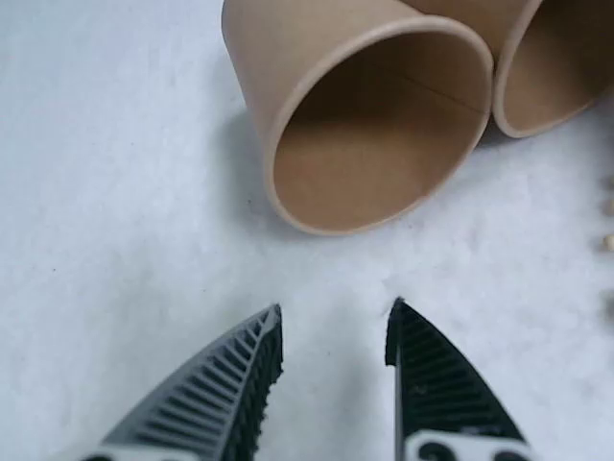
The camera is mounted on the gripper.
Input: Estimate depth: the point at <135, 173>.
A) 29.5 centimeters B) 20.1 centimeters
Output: B
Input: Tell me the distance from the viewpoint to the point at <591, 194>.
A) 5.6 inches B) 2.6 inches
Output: A
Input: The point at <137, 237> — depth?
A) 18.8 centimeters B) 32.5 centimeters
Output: A
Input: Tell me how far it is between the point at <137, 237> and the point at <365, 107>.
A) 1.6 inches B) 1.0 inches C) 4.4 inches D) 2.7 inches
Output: C
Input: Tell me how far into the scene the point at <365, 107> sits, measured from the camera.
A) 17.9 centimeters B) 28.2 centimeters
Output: A
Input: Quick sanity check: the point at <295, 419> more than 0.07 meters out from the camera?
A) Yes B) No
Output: A
